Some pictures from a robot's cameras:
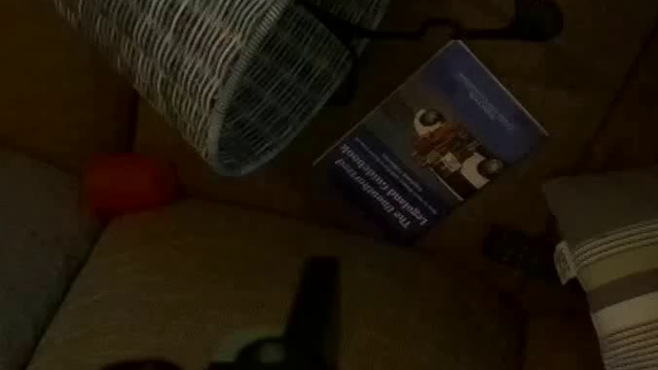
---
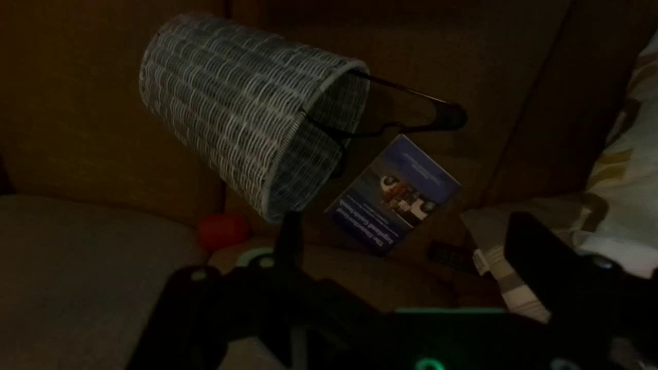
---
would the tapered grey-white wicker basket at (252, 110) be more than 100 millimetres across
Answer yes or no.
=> Yes
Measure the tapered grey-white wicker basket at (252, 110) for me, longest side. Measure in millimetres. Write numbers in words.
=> Three hundred forty-five millimetres
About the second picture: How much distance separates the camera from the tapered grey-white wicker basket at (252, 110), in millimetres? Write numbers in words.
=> Five hundred two millimetres
